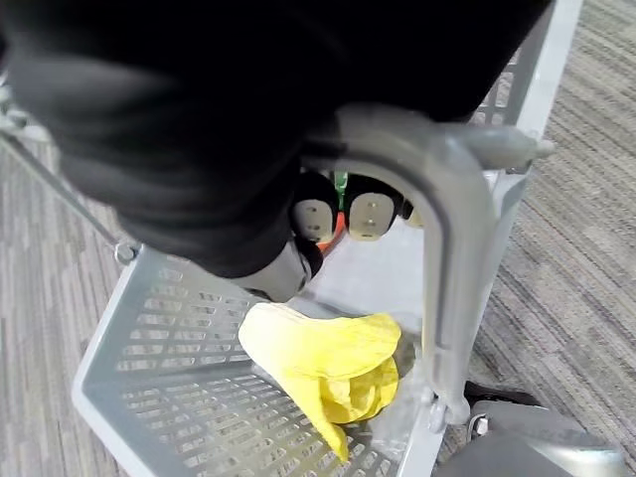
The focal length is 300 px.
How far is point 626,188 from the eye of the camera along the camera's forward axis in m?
0.448

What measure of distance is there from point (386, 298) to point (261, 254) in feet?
1.151

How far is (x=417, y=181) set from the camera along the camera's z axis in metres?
0.064

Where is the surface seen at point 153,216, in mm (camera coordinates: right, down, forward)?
(-32, -7, 61)

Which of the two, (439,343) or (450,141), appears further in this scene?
(439,343)

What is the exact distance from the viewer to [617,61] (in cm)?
51.8

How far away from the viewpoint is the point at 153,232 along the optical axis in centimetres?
6.6

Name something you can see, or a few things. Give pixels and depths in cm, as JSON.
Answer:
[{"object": "handle", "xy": [451, 228], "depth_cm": 6.9}]

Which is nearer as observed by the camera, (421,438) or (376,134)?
(376,134)

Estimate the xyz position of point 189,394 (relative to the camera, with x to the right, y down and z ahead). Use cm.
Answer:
(-12.5, 14.9, 31.1)

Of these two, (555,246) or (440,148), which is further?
(555,246)

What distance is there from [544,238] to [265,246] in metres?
0.548

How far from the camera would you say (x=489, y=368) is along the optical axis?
443 millimetres

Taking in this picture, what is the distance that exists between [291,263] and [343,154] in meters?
0.044

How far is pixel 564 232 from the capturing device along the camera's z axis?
464mm

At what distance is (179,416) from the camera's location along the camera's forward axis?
0.278 meters

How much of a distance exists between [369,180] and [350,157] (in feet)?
0.079

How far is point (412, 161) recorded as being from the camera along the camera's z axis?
6.2 centimetres
